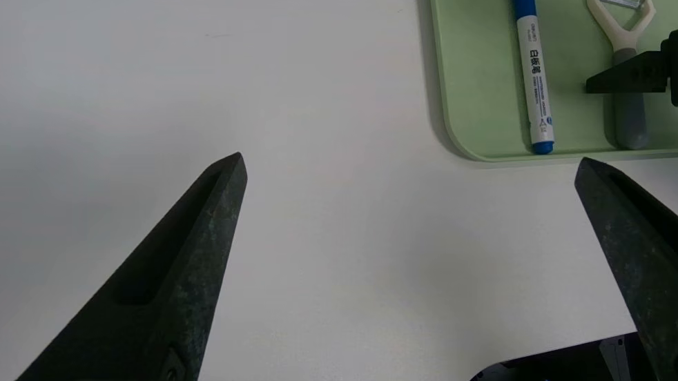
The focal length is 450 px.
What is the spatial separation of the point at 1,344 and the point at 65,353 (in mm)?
228

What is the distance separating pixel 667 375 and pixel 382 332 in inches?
8.67

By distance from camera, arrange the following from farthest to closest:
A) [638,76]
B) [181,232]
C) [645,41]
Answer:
[645,41] > [638,76] > [181,232]

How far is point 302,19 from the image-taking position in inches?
11.89

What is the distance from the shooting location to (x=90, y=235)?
0.852 ft

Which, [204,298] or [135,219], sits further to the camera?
[135,219]

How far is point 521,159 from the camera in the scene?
0.314 metres

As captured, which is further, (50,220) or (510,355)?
(510,355)

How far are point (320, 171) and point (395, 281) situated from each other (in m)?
0.088

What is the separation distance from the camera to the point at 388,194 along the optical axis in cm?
30.2

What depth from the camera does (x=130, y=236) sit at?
0.265 m

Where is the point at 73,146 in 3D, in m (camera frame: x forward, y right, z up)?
(0.263, -0.149, 0.025)

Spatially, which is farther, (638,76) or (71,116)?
(638,76)

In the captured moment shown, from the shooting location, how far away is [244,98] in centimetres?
28.7

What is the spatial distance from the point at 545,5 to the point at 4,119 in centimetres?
38.3

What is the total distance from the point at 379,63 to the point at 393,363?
0.204 m

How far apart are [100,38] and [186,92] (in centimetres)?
5.7

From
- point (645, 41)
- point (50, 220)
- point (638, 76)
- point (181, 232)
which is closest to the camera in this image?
point (181, 232)

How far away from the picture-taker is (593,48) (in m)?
0.357

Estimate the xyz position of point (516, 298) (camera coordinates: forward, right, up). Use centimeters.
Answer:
(31.6, 13.0, -7.9)

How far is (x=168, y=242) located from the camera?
3.62 inches

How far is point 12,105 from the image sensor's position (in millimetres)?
258

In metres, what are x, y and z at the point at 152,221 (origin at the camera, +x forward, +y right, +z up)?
(0.268, -0.107, -0.018)
